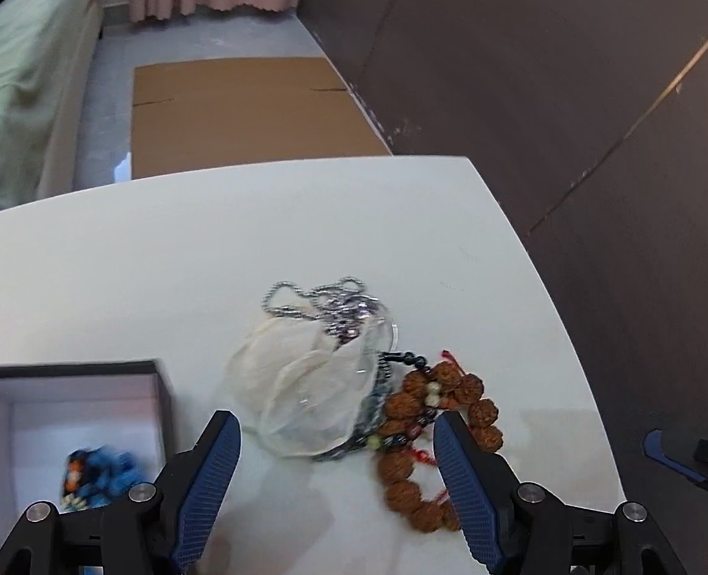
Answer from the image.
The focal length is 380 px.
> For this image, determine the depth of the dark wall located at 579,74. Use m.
Around 0.503 meters
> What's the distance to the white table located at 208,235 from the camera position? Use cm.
Around 23.3 centimeters
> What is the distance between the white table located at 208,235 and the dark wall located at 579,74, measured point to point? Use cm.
Around 65.6 centimeters
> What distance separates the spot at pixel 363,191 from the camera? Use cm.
Around 29.2 centimeters
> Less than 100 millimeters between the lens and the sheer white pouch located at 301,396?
No
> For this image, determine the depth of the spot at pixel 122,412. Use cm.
Around 16.4 centimeters
